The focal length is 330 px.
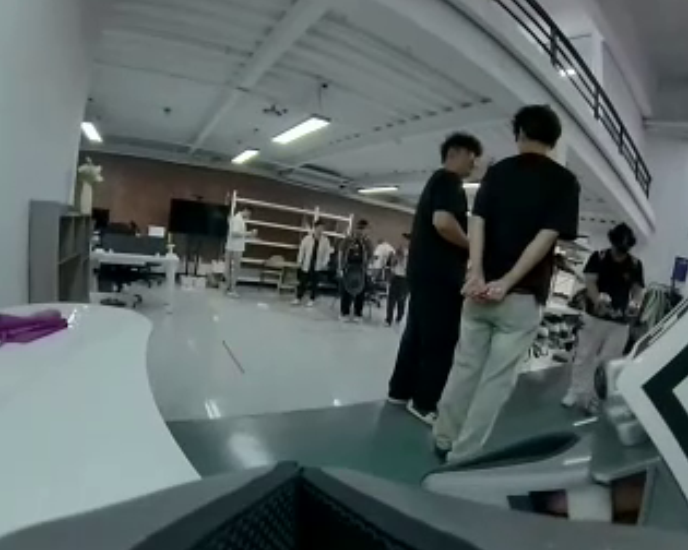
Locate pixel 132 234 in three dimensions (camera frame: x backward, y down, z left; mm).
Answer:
(-3699, -572, 2702)

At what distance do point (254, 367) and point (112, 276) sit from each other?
2772 millimetres

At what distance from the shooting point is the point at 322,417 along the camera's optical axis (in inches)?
74.72

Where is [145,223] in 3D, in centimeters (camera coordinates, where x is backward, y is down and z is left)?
(-460.5, -87.1, 310.6)

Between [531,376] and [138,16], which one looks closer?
[138,16]

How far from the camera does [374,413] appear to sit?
2061mm

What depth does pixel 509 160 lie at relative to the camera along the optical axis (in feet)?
4.913

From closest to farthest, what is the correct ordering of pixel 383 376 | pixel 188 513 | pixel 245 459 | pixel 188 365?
pixel 188 513 < pixel 245 459 < pixel 188 365 < pixel 383 376

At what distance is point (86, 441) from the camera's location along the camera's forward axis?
28.1 centimetres

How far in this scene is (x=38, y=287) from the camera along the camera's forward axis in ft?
3.484

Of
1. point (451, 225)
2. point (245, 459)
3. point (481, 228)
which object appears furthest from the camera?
point (451, 225)

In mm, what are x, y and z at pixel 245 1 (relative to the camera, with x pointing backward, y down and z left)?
(-1894, -1943, 608)

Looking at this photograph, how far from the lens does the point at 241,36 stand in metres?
2.321

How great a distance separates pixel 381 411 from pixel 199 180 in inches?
177.53

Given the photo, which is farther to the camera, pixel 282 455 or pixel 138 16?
pixel 138 16

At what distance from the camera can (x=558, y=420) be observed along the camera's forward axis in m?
2.342

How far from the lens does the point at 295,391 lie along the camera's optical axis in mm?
2451

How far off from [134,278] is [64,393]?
4.467 meters

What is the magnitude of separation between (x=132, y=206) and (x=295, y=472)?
560.2cm

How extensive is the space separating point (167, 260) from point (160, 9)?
2.930 meters

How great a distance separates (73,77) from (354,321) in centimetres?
438.7

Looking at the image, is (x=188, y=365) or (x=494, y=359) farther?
(x=188, y=365)

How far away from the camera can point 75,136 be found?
1.597m
